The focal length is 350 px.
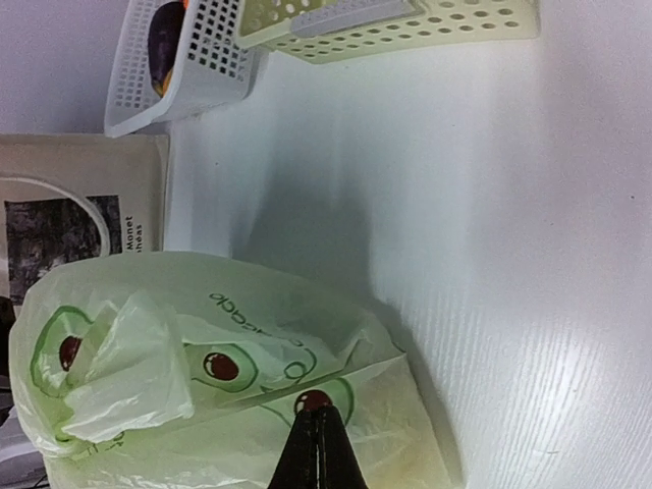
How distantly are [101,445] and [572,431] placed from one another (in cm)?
26.7

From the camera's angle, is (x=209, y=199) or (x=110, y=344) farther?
(x=209, y=199)

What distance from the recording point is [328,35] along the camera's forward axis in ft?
0.692

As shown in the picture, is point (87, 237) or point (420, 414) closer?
point (420, 414)

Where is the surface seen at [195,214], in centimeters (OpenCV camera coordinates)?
(-16.0, -4.0, 43.3)

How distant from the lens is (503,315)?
0.634 ft

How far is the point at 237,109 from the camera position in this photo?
36.8 centimetres

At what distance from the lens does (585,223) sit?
0.520ft

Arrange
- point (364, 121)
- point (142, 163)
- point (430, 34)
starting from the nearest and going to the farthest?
1. point (430, 34)
2. point (364, 121)
3. point (142, 163)

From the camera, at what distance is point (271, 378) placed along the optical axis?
17.0cm

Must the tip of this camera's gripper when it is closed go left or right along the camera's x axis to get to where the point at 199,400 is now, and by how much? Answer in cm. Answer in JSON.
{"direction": "left", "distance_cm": 5.7}

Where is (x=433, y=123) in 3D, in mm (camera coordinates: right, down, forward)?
(78, -82, 220)

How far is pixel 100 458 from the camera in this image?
13.0 cm

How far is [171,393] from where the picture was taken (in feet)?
0.420

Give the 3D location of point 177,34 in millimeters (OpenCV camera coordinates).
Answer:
(-185, -277, 378)

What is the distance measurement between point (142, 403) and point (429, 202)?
0.668ft

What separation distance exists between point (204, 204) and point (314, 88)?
20.6cm

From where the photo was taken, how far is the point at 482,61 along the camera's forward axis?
0.631ft

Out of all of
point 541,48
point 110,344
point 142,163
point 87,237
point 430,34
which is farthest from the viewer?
point 142,163

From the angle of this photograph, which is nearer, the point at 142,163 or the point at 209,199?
the point at 209,199

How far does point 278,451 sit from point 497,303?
15.3 cm

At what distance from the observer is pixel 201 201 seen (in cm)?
42.3

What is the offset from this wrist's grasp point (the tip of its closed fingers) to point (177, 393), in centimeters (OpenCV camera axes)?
(-5.8, 0.9, 3.5)

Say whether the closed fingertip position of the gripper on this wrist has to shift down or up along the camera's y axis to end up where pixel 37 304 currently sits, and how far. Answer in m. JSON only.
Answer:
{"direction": "up", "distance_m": 0.021}

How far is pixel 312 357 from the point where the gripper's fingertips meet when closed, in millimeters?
89

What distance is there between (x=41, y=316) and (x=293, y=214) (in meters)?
0.220

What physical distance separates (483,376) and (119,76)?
55.9 cm
